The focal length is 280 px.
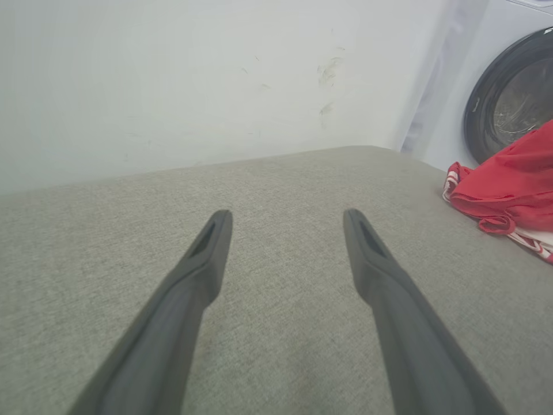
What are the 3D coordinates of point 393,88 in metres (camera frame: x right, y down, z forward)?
(0.370, -0.377, 0.856)

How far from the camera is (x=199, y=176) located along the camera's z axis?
34.5 cm

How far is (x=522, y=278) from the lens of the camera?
0.25 m

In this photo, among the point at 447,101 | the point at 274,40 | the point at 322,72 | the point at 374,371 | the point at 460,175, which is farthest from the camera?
the point at 447,101

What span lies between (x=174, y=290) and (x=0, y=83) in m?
0.45

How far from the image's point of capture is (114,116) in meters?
0.45

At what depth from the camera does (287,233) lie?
255 mm

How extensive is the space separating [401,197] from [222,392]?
0.987ft

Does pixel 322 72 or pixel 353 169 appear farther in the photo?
pixel 322 72

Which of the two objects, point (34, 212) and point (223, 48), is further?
point (223, 48)

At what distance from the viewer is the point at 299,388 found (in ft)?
0.48

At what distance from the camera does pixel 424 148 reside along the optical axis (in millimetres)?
1051

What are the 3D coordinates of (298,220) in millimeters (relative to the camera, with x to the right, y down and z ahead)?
(22, 12, 277)

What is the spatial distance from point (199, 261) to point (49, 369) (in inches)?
4.60

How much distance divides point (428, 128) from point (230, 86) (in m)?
0.82

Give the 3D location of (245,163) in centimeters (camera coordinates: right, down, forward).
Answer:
(-4.2, -6.2, 39.5)

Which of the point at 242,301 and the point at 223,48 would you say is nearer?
the point at 242,301

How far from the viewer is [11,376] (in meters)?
0.13

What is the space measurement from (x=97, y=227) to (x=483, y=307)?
0.31 metres

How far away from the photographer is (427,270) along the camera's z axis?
0.24m

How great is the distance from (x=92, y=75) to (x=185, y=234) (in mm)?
326

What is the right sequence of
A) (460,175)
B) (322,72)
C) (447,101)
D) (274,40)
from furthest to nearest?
(447,101)
(322,72)
(274,40)
(460,175)

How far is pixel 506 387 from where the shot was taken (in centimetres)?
16.0
